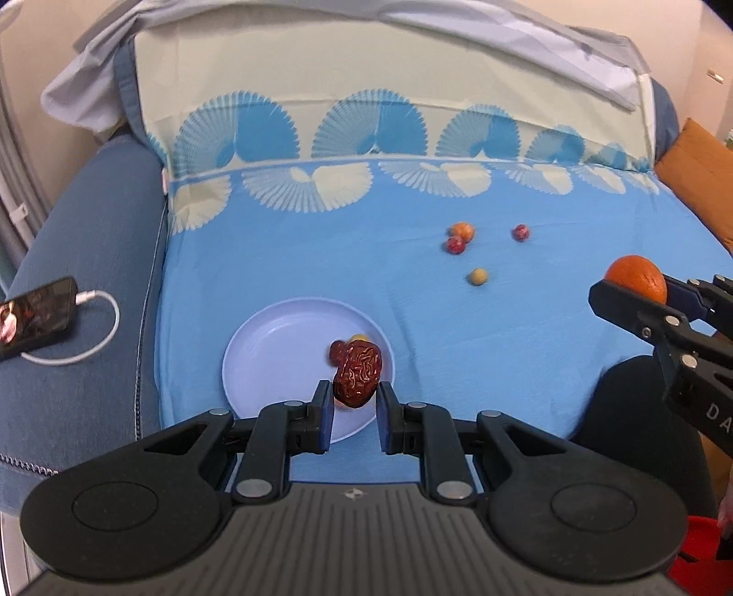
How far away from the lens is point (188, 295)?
46.3cm

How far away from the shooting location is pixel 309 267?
52.4cm

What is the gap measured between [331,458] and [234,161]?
1.923ft

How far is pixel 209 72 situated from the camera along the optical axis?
0.50 m

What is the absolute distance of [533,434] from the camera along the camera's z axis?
0.267ft

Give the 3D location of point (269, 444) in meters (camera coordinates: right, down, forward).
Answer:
(-0.022, 0.034, 0.078)

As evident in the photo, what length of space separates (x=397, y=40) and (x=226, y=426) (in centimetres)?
76.9

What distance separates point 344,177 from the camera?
2.251ft

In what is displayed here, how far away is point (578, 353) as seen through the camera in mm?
429

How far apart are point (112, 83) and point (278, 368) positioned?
659 millimetres

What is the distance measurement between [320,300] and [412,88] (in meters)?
0.54

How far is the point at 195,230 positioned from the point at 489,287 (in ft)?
1.72

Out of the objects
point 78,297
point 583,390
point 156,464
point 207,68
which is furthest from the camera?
point 207,68

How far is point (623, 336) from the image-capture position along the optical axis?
447 millimetres

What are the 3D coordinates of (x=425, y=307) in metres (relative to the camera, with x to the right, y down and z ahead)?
(0.098, 0.000, 0.479)

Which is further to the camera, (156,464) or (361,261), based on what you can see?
(361,261)

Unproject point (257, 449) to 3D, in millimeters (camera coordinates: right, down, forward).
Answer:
(-24, 35, 76)

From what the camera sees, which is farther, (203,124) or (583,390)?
(203,124)

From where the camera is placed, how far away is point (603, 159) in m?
0.87

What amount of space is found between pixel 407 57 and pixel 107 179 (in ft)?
2.10

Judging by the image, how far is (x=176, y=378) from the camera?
1.208 feet

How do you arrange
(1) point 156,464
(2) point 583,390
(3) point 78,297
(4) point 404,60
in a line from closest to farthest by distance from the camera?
(1) point 156,464 → (3) point 78,297 → (2) point 583,390 → (4) point 404,60

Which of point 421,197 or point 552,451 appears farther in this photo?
point 421,197
